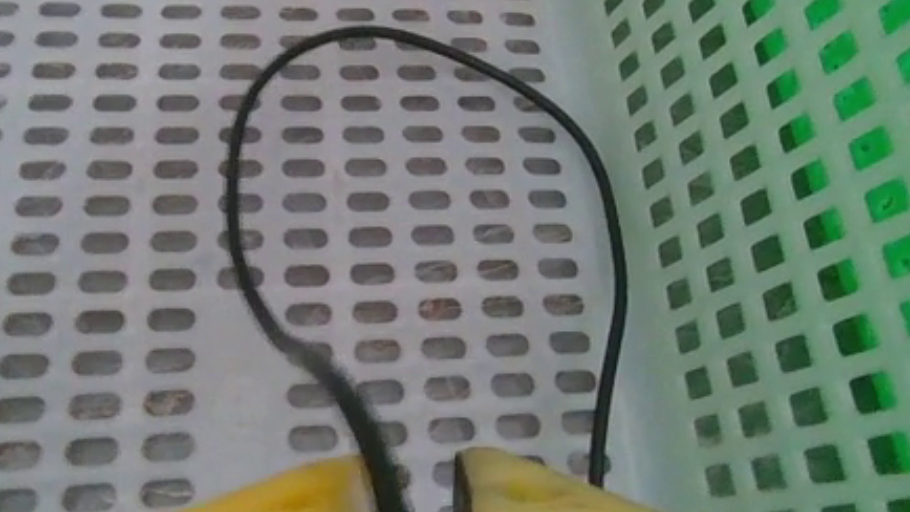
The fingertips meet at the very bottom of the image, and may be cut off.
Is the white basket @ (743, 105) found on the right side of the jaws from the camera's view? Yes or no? Yes.
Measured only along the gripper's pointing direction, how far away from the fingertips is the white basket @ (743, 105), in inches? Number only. 4.0
